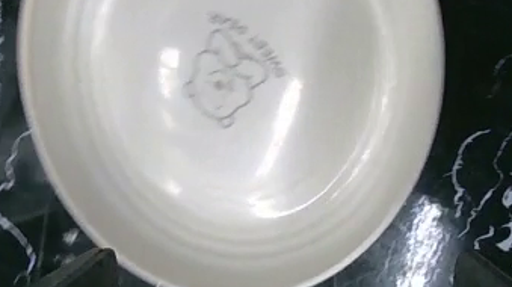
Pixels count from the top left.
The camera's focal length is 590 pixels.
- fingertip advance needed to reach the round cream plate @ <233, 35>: 14.7 centimetres
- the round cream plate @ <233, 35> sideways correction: left 2.4 centimetres
